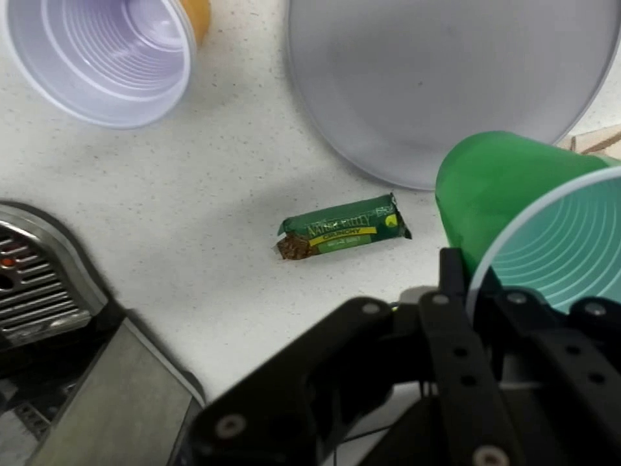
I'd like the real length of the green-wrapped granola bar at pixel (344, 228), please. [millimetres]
About 117 mm
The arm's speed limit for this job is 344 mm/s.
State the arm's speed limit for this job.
The arm's speed limit is 344 mm/s.
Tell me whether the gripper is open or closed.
Closed on a cup
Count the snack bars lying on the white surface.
One snack bar
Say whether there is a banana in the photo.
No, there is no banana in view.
